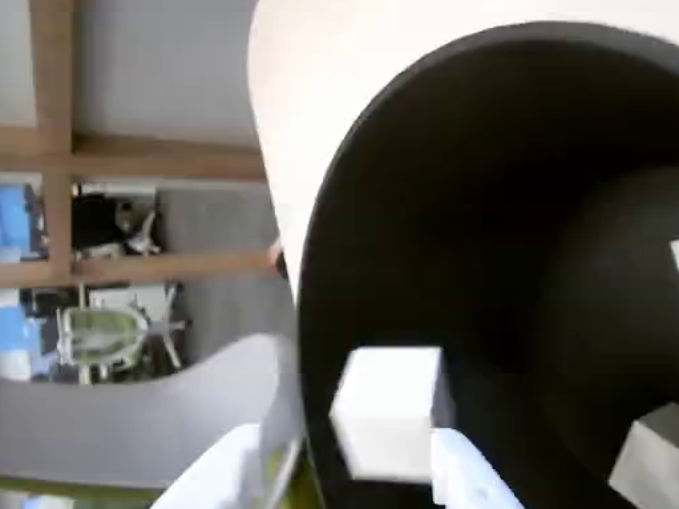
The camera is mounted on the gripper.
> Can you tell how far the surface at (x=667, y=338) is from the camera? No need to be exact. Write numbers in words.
Six inches.
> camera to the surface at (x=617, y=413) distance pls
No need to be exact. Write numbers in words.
Six inches.
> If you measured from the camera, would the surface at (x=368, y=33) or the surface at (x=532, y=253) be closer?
The surface at (x=532, y=253).
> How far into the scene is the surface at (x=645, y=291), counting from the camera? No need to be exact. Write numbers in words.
Six inches.
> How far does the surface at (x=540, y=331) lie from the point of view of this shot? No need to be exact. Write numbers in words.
Seven inches.
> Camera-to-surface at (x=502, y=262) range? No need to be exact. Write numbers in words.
Seven inches.
